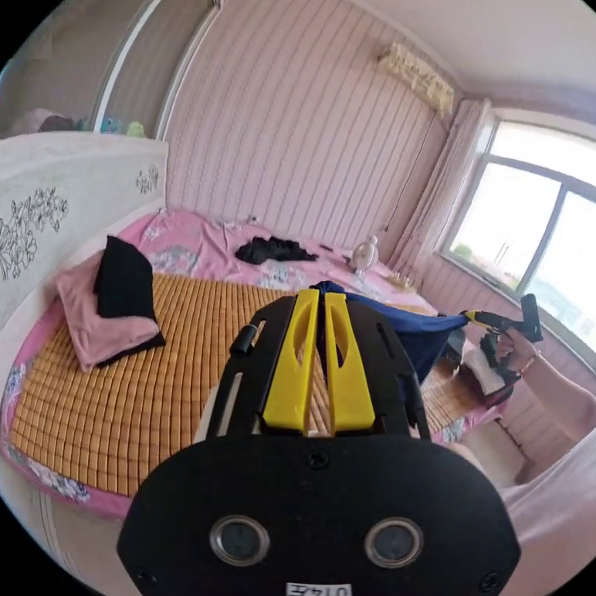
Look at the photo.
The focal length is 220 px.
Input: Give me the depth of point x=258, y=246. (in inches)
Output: Around 66.2 inches.
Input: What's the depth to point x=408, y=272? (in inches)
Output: Around 106.3 inches.
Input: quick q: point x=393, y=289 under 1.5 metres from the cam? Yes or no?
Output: No.
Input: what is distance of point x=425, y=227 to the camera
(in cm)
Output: Around 245.4 centimetres.
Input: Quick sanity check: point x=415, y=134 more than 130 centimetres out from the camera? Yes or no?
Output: Yes.
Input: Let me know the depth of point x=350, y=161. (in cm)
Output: Around 212.2 centimetres.
